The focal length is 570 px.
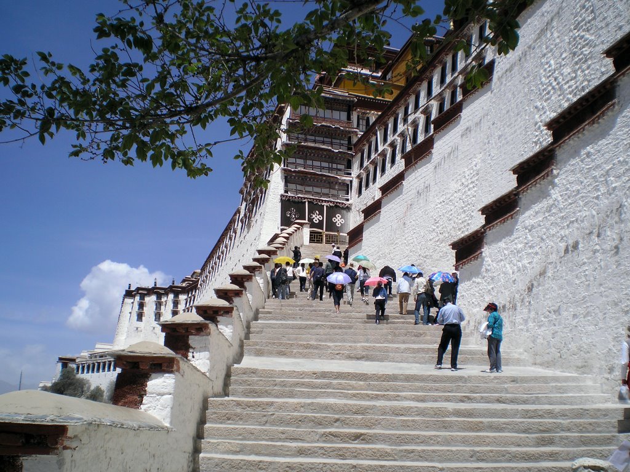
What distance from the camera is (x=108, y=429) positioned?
4.21 metres

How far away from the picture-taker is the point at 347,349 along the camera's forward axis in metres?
10.2

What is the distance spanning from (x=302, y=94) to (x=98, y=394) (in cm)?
3719

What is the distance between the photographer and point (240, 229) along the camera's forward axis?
46.1 metres

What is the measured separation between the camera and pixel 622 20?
10.9m

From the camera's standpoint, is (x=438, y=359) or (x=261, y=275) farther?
(x=261, y=275)

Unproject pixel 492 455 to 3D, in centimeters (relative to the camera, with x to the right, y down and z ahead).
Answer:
(195, 241, 630)

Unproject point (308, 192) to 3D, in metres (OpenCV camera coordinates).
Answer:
(-0.42, -2.80, 36.97)

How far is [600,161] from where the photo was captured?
9.13 meters

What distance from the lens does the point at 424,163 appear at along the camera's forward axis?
2269 centimetres

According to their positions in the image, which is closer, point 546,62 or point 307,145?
point 546,62

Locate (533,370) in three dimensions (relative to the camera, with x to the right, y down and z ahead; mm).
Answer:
(3576, 2204, 9398)

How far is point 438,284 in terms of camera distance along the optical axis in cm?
1762

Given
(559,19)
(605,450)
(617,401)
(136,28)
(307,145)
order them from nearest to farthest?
(136,28)
(605,450)
(617,401)
(559,19)
(307,145)

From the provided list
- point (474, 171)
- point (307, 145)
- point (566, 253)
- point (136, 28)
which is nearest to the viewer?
point (136, 28)

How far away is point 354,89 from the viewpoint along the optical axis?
3834 cm

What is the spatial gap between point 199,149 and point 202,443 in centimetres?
336

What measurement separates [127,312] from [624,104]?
53.3 metres

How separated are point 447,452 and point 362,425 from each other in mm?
1031

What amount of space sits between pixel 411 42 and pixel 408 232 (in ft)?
57.9

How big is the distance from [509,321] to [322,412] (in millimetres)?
5441

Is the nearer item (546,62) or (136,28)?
(136,28)

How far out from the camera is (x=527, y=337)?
1029 centimetres
